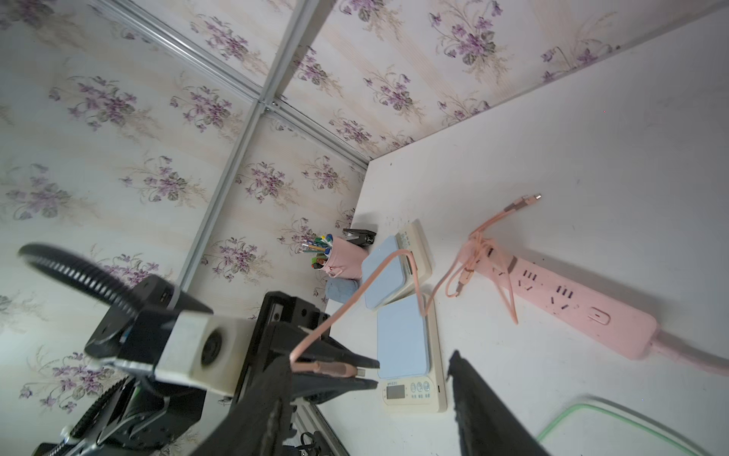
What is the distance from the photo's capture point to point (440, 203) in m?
0.55

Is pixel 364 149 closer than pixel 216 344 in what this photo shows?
No

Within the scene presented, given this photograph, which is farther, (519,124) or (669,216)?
(519,124)

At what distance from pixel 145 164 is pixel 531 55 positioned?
86.1 cm

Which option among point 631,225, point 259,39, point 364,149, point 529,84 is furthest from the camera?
point 364,149

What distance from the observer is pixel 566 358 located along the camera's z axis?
11.68 inches

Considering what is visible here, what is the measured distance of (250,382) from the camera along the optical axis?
6.94 inches

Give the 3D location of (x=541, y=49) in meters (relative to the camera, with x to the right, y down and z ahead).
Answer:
(0.295, -0.279, 0.431)

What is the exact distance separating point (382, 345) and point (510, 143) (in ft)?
1.39

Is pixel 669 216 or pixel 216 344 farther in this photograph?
pixel 669 216

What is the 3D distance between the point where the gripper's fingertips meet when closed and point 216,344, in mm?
117

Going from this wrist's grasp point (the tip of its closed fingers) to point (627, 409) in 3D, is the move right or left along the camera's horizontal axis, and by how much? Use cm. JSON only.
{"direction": "right", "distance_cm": 25.1}

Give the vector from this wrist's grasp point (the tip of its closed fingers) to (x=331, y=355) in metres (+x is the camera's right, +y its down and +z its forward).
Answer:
(-0.027, 0.038, 0.094)

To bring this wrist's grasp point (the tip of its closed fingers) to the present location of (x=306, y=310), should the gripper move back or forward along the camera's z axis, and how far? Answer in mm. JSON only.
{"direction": "forward", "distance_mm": 120}

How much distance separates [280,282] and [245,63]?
58.1 cm

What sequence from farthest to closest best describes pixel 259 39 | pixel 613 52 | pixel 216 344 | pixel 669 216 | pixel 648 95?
1. pixel 259 39
2. pixel 613 52
3. pixel 648 95
4. pixel 669 216
5. pixel 216 344

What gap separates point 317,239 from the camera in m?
0.70

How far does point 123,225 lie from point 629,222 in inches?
36.66

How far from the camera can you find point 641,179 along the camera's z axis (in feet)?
0.97

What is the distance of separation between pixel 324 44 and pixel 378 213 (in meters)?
0.40

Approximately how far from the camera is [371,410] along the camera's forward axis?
506mm

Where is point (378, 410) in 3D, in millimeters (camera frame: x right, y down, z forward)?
(22, 331, 493)

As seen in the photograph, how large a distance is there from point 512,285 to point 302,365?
0.30 metres

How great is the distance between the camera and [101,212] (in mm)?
583

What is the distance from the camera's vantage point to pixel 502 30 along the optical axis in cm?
42.8

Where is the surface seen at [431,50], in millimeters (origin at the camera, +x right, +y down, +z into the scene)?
(127, -320, 499)

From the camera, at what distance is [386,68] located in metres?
0.57
